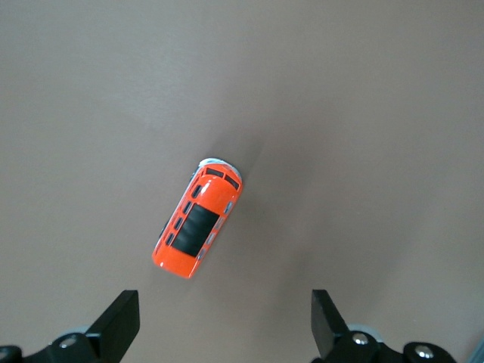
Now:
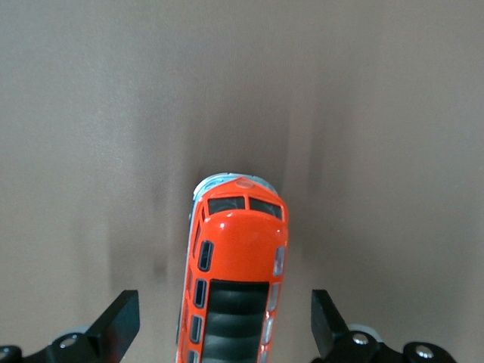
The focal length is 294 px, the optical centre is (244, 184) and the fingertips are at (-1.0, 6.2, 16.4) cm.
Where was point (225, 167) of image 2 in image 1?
[220, 156]
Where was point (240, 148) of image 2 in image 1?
[232, 150]
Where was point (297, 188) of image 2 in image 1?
[254, 182]
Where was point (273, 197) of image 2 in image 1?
[237, 179]
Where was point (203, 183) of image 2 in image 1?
[206, 160]
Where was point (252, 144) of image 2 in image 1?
[239, 150]
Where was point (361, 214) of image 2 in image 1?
[283, 210]
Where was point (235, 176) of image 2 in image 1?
[223, 163]
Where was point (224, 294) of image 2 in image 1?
[198, 212]
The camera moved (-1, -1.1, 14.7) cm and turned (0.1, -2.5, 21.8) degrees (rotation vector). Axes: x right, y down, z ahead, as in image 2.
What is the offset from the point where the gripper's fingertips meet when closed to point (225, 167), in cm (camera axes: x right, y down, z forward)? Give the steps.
Same point in image 1: (220, 156)
Lens distortion: small
With the camera's turn undone = (220, 156) rotated by (-0.1, 2.5, -21.8) degrees = (224, 165)
Shift in y = 165 − 167 = -2 px, too small to triangulate
Depth by eye ≈ 17.5 cm
Right of the camera = (x − centre x) × depth ÷ focal length = (225 − 244) × 17.5 ÷ 294 = -1.1 cm
Down from the camera = (y − centre y) × depth ÷ focal length = (167 − 184) × 17.5 ÷ 294 = -1.0 cm
From the fingertips = (right, down, depth) − fingertips = (-1.1, -1.0, 17.5) − (-1.0, 6.2, 16.4) = (-0.1, -7.2, 1.1) cm
Between the fingers? no
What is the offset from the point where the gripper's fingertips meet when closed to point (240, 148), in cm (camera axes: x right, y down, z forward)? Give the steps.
Same point in image 1: (232, 150)
Lens distortion: small
With the camera's turn undone = (232, 150) rotated by (-0.1, 2.5, -21.8) degrees = (233, 155)
Shift in x = 233 − 240 = -7 px, too small to triangulate
Depth by eye ≈ 17.4 cm
Right of the camera = (x − centre x) × depth ÷ focal length = (240 − 244) × 17.4 ÷ 294 = -0.2 cm
Down from the camera = (y − centre y) × depth ÷ focal length = (148 − 184) × 17.4 ÷ 294 = -2.1 cm
From the fingertips = (right, down, depth) − fingertips = (-0.2, -2.1, 17.4) − (-1.0, 6.2, 16.4) = (0.8, -8.3, 1.0) cm
Between the fingers? no
